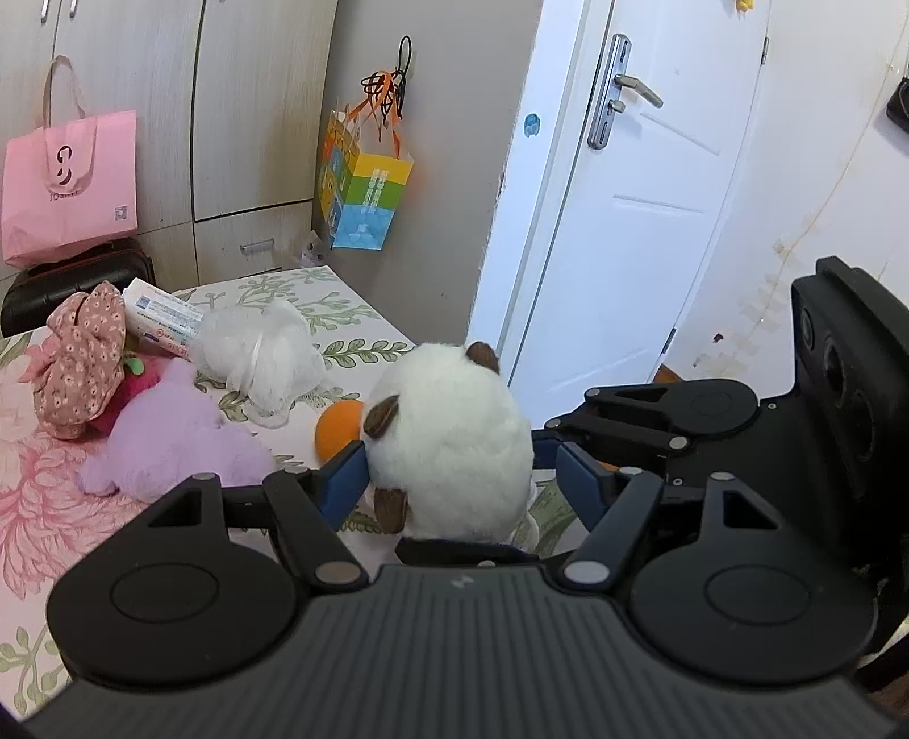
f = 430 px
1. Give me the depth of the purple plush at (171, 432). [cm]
It's 17.4 centimetres away.
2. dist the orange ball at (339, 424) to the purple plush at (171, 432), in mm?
roughly 89 millimetres
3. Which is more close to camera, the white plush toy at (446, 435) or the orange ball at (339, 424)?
The white plush toy is closest.
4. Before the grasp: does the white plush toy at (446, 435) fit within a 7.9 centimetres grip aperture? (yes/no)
yes
